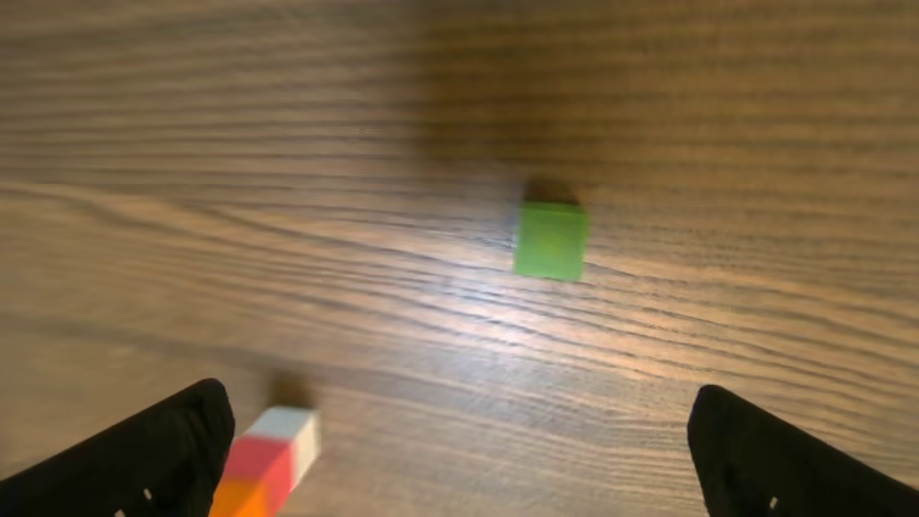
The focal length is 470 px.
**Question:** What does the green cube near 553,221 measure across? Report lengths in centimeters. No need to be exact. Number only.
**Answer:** 3

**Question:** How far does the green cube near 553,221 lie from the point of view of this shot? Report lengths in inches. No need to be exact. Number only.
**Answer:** 8

